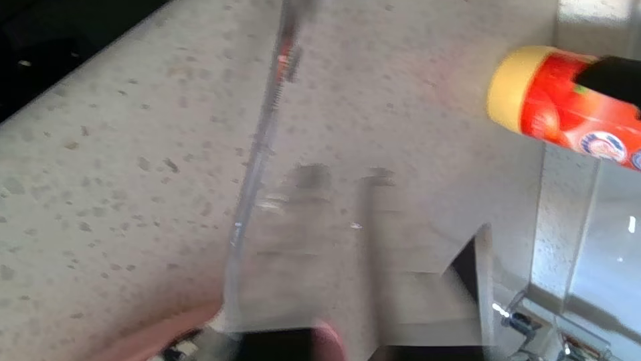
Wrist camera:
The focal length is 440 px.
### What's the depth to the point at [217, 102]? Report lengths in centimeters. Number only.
16.3

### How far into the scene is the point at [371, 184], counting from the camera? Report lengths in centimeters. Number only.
24.8

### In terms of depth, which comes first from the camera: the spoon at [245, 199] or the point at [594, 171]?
spoon at [245, 199]

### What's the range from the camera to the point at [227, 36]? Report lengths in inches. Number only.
6.3

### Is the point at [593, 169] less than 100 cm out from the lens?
yes

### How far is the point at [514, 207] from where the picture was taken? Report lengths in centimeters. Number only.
44.6

